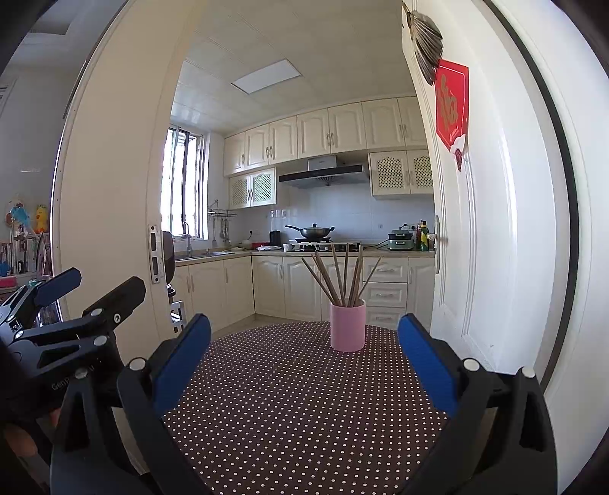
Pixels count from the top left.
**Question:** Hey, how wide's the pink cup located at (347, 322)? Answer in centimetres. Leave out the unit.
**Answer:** 7.6

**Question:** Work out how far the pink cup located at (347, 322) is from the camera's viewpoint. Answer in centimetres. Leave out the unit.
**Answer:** 47.0

